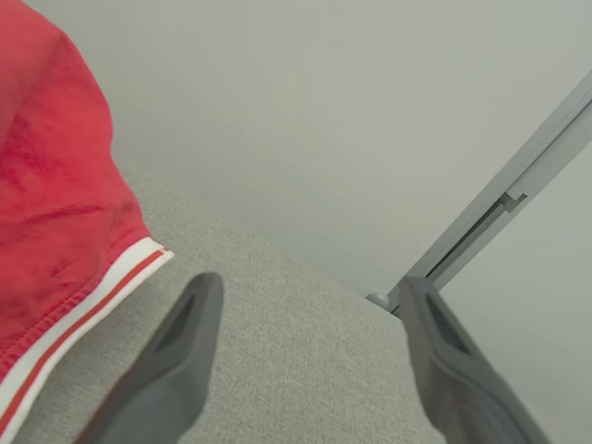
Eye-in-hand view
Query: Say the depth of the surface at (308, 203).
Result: ~72.0 centimetres
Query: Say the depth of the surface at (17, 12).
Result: ~19.0 centimetres
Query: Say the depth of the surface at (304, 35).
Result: ~62.9 centimetres
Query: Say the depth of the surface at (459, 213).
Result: ~69.1 centimetres
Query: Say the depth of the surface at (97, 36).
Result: ~66.8 centimetres
